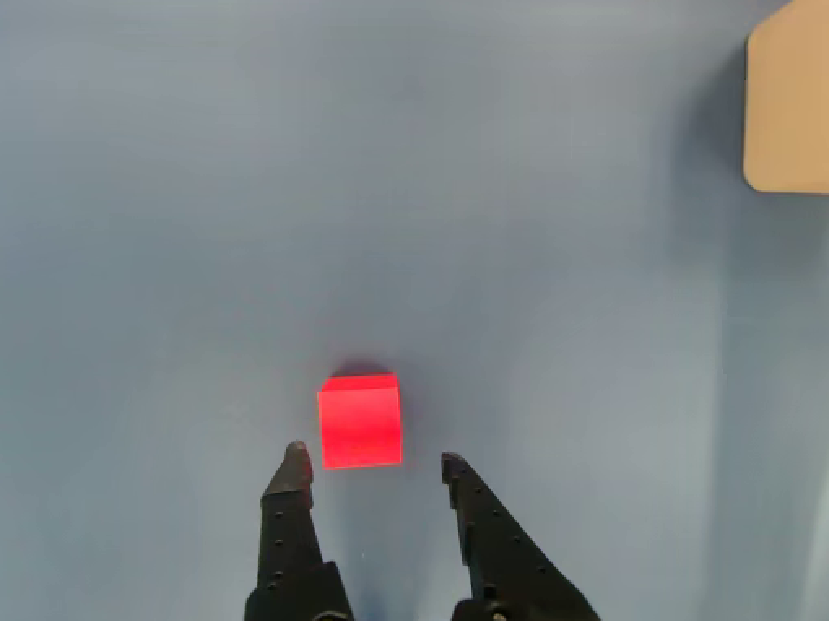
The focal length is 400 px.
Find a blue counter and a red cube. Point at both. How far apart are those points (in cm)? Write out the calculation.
Blue counter: pixel (101, 220), depth: about 16.8 cm
Red cube: pixel (360, 420), depth: about 15.2 cm
Offset across the image: about 13.8 cm
Depth offset = 16.8 - 15.2 = 1.6 cm
Straight-line distance = sqrt(offset across the image^2 + depth offset^2) = sqrt(13.8^2 + 1.6^2) = 13.9 cm
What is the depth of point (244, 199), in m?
0.170
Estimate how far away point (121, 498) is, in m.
0.187
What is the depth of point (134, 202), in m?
0.167
